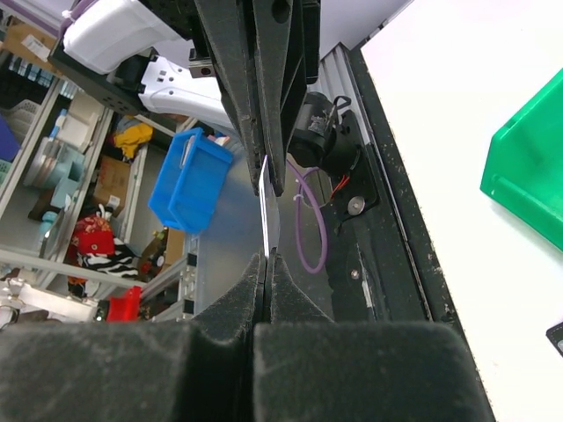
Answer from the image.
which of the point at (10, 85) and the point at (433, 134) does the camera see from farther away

My answer is the point at (10, 85).

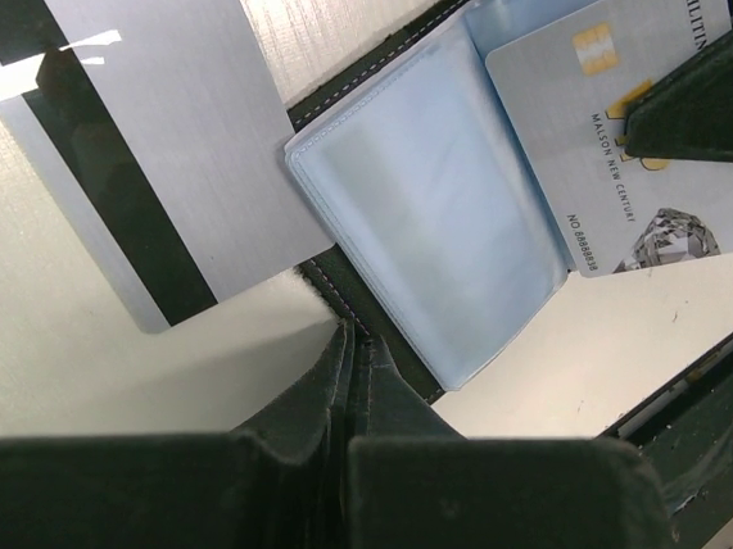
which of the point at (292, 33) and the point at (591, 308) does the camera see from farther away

My answer is the point at (591, 308).

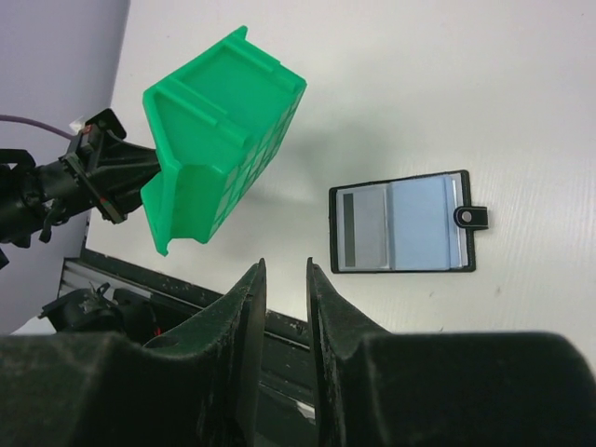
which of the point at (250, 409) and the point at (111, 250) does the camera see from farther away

My answer is the point at (111, 250).

